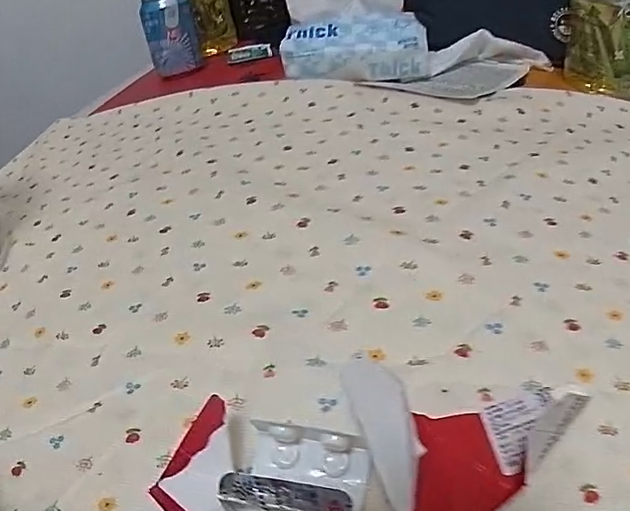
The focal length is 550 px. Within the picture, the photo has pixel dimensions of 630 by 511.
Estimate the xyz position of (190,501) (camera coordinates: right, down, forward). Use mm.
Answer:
(-42, 79, 162)

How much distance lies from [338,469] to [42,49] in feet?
3.819

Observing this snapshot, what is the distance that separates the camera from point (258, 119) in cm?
46.9

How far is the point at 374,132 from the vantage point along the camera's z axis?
413 mm

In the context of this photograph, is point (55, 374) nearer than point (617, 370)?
No

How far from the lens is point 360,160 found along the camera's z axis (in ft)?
1.230

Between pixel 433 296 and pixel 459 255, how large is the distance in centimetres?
3.5

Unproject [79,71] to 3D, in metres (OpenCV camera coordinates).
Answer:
(-0.482, -0.421, 1.044)

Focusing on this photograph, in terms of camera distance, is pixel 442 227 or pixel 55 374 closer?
pixel 55 374

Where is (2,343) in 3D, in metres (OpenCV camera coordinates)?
(-0.176, 0.040, 0.269)

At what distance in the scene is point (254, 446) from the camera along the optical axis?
0.192 metres

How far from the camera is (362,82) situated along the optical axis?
494mm

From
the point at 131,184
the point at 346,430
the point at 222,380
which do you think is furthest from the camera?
the point at 131,184

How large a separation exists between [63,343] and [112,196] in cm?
16.1

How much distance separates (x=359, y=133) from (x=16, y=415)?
309 mm

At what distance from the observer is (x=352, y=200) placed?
0.332 m

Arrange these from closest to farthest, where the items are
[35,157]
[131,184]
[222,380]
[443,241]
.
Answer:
[222,380]
[443,241]
[131,184]
[35,157]

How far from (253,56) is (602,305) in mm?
575

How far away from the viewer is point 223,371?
226 mm

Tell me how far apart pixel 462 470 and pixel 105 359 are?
17.0 cm

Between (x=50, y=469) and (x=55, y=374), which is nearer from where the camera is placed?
(x=50, y=469)

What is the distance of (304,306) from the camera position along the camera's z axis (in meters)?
0.255

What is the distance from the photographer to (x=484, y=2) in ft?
1.776
